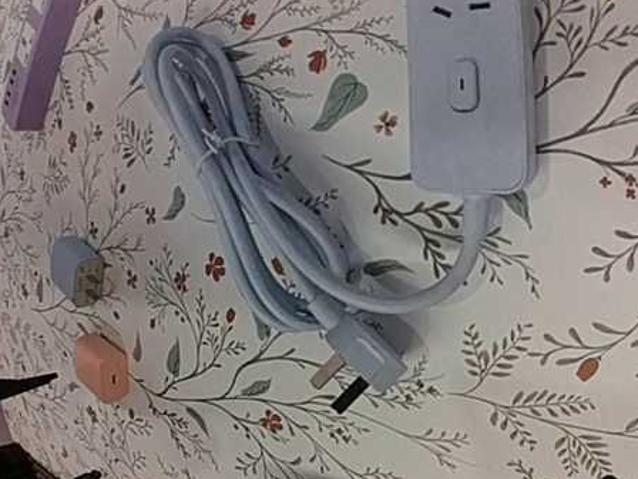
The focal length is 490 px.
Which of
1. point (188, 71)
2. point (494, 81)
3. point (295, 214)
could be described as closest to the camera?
point (494, 81)

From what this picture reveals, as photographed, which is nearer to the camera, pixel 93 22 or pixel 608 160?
pixel 608 160

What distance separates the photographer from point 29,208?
1.441 feet

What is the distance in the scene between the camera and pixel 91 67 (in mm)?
344

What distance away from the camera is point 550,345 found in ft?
0.581

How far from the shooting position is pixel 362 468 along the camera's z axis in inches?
9.39

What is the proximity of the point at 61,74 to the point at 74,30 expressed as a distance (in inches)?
1.58

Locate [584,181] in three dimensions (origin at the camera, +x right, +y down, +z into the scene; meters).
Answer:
(0.099, -0.023, 0.163)

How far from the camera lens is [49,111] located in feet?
1.295

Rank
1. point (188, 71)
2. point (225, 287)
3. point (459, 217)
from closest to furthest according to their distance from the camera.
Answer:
point (459, 217) → point (188, 71) → point (225, 287)

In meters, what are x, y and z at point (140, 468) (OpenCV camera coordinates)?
(-0.162, 0.196, 0.377)

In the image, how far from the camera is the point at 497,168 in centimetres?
15.7

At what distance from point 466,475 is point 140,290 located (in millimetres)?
245

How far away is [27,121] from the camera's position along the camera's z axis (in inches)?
15.22

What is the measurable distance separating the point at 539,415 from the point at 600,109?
5.05 inches

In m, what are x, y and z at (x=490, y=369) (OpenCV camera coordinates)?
(0.073, 0.056, 0.193)

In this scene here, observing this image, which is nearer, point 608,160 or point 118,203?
point 608,160

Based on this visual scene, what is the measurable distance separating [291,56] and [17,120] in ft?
0.976

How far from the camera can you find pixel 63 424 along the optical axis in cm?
46.6

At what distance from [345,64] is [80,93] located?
0.254 meters

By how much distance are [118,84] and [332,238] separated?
0.713 feet

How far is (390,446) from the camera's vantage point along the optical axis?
0.227 metres

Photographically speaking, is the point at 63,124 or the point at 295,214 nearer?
the point at 295,214
